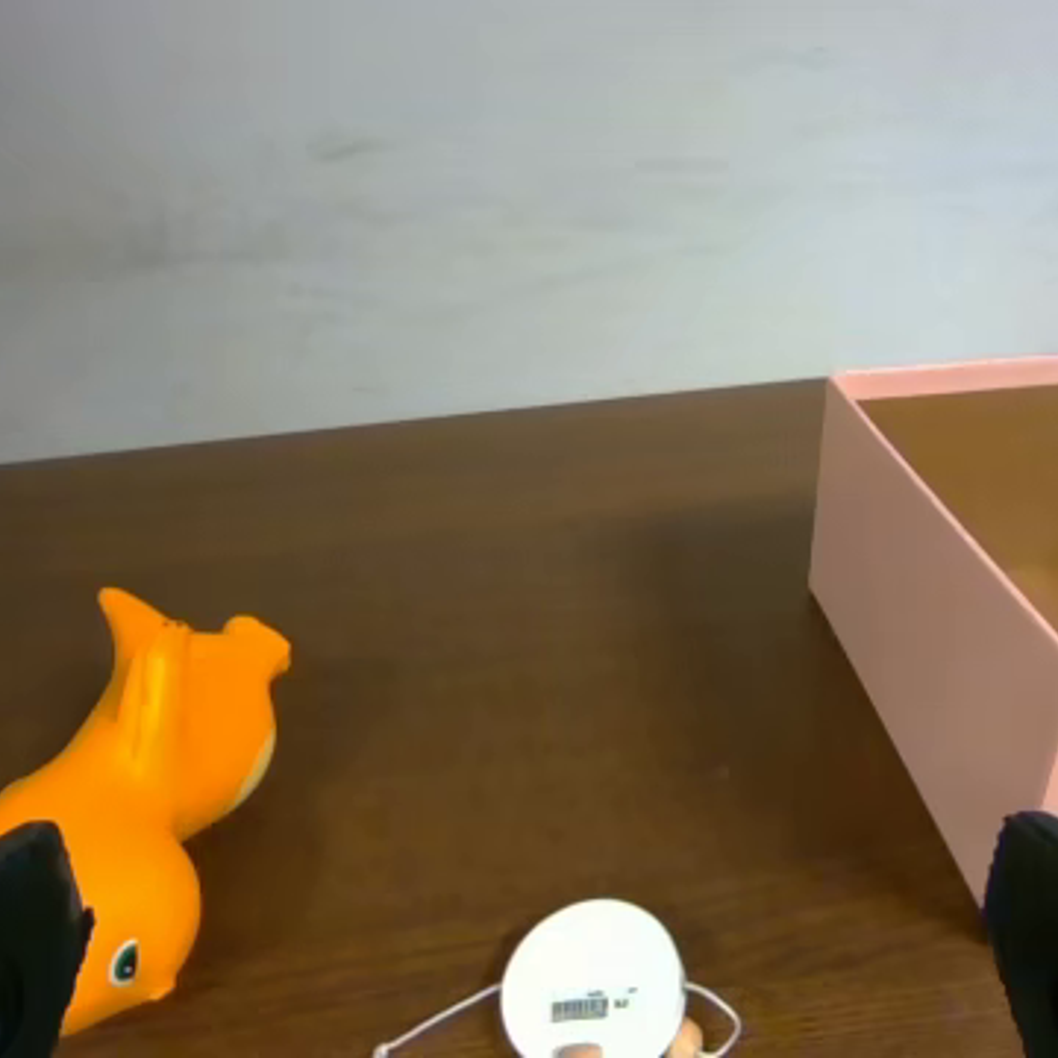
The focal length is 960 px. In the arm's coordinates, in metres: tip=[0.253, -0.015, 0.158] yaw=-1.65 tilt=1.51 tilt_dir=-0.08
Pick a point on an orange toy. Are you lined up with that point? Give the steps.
Orange toy: at (160, 765)
Where the gripper would land if it went straight down: below the picture
Error right in the picture ≈ -0.120 m
Error up in the picture ≈ 0.141 m
Picture right, in the arm's axes = (cos(yaw), sin(yaw)) = (cos(-1.65), sin(-1.65)) = (-0.079, -0.997)
Picture up, in the arm's axes = (-sin(yaw), cos(yaw)) = (0.997, -0.079)
Move = error right · picture right + error up · picture up = -0.120 · (-0.079, -0.997) + 0.141 · (0.997, -0.079) = (0.150, 0.109) m
Goal = tip + move = (0.253, -0.015) + (0.150, 0.109) = (0.403, 0.094) m
Length of the move = √(0.150² + 0.109²) = 0.185 m
Lined up (within 0.02 m)? 0.185 ≥ 0.02, so no
